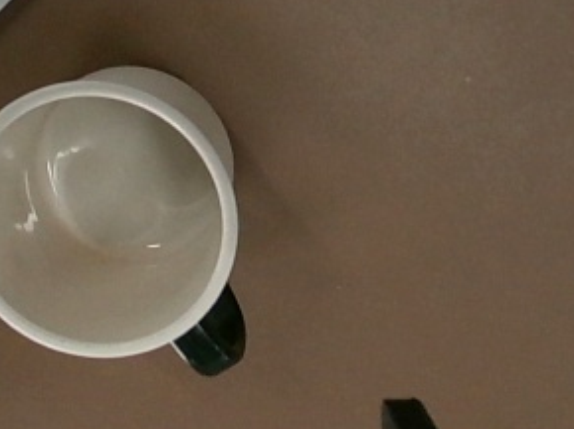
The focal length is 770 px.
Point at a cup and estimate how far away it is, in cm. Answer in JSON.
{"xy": [95, 214], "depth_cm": 34.0}
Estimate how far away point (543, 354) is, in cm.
34.0
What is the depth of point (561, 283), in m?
0.334
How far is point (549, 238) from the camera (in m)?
0.331
